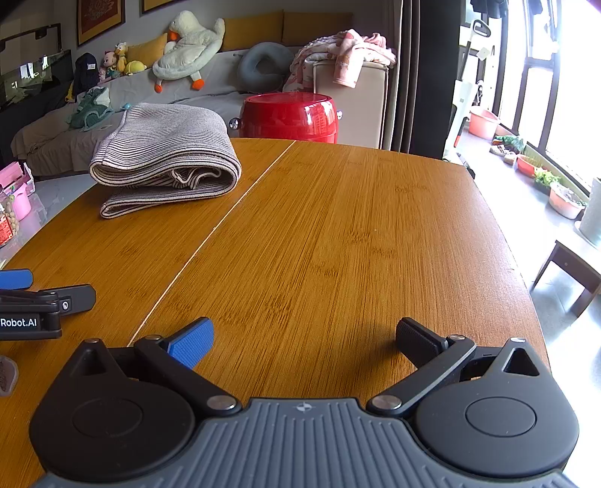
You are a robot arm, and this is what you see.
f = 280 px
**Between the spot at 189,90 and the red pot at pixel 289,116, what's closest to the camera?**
red pot at pixel 289,116

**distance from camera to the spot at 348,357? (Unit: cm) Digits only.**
14.3

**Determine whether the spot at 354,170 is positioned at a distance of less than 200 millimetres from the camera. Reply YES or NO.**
NO

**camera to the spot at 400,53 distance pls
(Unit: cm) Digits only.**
79.0

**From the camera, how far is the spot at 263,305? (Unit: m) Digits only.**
0.171

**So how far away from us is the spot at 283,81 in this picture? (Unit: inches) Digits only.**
48.4

